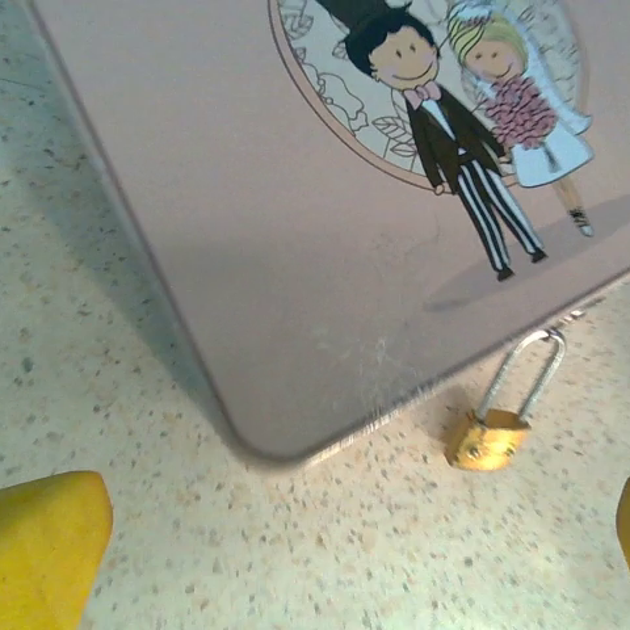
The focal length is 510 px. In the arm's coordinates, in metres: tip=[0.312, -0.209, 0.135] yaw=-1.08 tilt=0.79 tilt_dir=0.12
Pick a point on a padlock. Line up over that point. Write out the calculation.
Padlock: pixel (483, 440)
Going straight down, the gripper lands at: (257, 471)
Error right in the image ≈ 0.089 m
Error up in the image ≈ 0.012 m
Image right, in the arm's axes = (cos(yaw), sin(yaw)) = (cos(-1.08), sin(-1.08)) = (0.471, -0.882)
Image up, in the arm's axes = (-sin(yaw), cos(yaw)) = (0.882, 0.471)
Move = error right · image right + error up · image up = 0.089 · (0.471, -0.882) + 0.012 · (0.882, 0.471) = (0.053, -0.073) m
Target = tip + move = (0.312, -0.209) + (0.053, -0.073) = (0.365, -0.282) m
Distance to move = √(0.053² + (-0.073)²) = 0.090 m
Lined up already (within 0.02 m)? 0.090 ≥ 0.02, so no
